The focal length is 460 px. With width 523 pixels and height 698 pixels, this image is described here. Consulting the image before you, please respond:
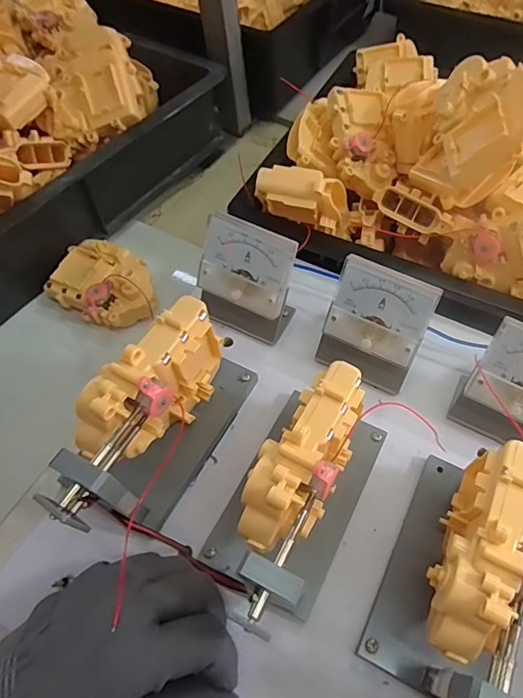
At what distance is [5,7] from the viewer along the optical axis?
1.860 ft

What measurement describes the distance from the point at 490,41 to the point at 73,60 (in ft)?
1.71

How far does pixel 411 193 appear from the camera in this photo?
14.79 inches

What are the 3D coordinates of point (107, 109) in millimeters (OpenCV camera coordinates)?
(-140, -222, 447)

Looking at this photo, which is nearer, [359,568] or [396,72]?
[359,568]

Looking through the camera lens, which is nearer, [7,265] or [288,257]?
[288,257]

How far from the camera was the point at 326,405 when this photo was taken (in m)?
0.23

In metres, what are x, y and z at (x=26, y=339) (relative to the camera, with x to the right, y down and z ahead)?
(-0.211, -0.009, 0.450)

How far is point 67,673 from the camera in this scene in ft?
0.66

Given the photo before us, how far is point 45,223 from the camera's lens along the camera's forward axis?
0.42m

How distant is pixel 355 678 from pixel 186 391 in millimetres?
182

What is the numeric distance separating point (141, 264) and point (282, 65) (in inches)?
13.06

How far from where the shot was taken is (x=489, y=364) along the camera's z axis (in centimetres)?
27.0

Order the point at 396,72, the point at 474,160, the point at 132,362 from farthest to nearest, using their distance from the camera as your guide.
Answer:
the point at 396,72
the point at 474,160
the point at 132,362

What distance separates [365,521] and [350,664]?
73 millimetres

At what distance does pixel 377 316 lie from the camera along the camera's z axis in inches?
11.60

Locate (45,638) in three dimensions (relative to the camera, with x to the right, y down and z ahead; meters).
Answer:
(-0.093, 0.127, 0.216)

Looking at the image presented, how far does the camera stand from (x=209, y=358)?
1.000ft

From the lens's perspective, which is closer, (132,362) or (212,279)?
(132,362)

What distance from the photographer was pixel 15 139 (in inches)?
16.50

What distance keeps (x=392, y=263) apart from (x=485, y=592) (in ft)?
0.94

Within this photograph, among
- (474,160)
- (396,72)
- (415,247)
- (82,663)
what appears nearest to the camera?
(82,663)

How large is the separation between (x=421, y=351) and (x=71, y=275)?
316 mm
